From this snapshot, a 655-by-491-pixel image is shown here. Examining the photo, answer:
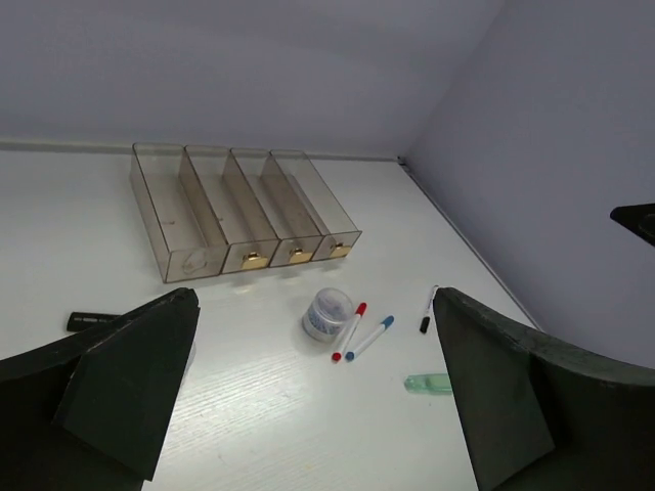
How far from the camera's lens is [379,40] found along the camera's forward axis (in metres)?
0.77

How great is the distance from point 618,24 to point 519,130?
0.765ft

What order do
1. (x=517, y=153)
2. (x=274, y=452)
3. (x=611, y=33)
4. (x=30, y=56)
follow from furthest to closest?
(x=517, y=153)
(x=611, y=33)
(x=30, y=56)
(x=274, y=452)

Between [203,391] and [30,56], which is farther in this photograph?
[30,56]

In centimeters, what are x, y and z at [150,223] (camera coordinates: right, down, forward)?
(-24.9, -3.9, 55.4)

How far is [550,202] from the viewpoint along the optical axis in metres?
0.82

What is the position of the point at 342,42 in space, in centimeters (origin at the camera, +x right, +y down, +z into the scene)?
(2.2, -38.7, 73.7)

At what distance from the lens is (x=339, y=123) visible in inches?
35.03

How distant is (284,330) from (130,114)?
434mm

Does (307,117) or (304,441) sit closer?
(304,441)

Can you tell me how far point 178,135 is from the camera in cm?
72.1

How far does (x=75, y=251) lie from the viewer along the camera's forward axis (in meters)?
0.51

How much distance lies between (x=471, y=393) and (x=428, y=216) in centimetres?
85.0

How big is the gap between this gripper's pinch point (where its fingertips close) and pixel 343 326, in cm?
42.9

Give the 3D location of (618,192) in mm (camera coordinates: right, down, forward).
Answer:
(528, -108, 725)

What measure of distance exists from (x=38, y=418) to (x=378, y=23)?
82.3 cm

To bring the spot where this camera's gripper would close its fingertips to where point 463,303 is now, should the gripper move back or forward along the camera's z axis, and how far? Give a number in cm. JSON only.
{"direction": "back", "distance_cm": 2.7}

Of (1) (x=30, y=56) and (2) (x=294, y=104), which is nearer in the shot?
(1) (x=30, y=56)

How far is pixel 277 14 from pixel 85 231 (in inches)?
17.50

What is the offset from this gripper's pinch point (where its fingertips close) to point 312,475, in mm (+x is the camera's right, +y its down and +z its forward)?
(-14, 235, 297)

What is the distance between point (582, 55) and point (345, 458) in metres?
0.81

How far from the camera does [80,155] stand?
616 mm

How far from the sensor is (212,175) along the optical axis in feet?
2.31

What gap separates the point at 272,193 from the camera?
746mm

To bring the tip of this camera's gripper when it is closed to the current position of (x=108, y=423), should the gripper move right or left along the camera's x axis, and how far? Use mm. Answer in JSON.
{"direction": "left", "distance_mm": 46}

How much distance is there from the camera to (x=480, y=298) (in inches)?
31.59

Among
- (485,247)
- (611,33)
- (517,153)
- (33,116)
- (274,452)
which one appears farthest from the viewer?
(485,247)
